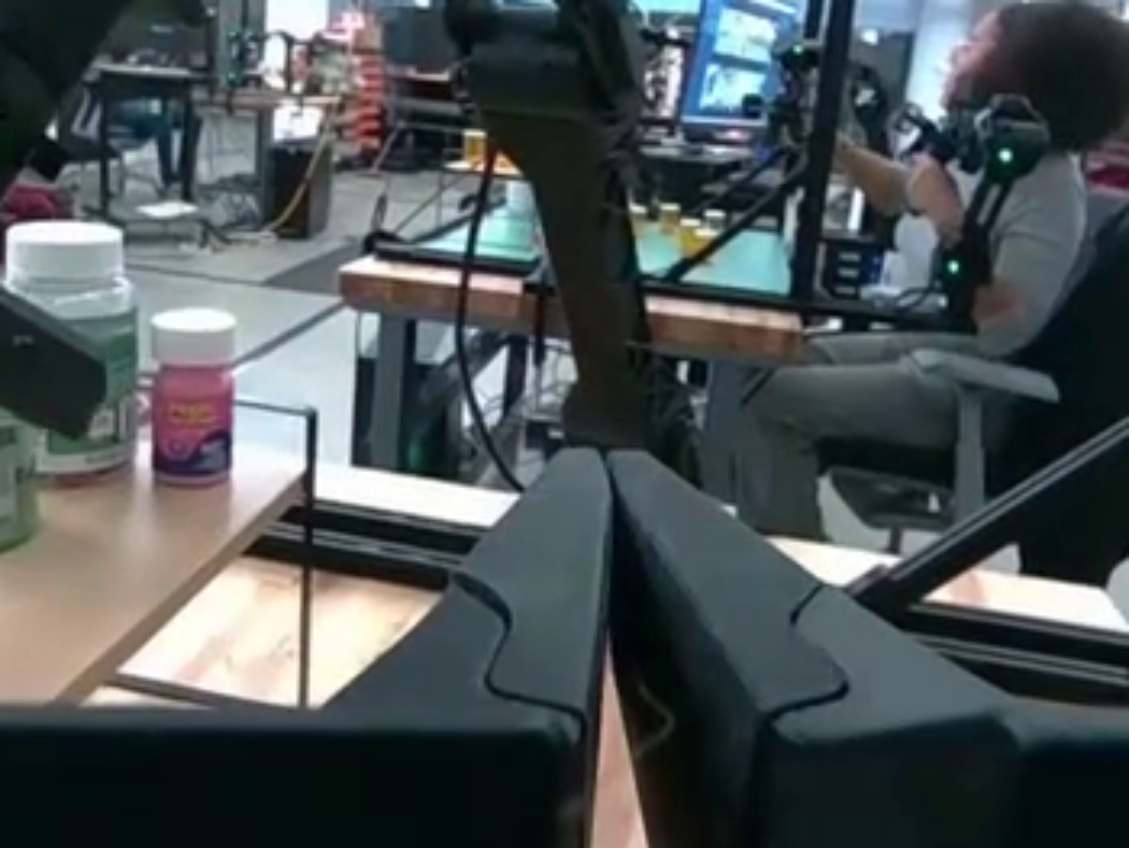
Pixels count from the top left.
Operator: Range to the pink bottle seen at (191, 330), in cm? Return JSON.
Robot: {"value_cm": 48.2}
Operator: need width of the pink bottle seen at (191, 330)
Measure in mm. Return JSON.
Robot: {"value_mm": 36}
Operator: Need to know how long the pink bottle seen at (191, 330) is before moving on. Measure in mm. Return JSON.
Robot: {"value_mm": 83}
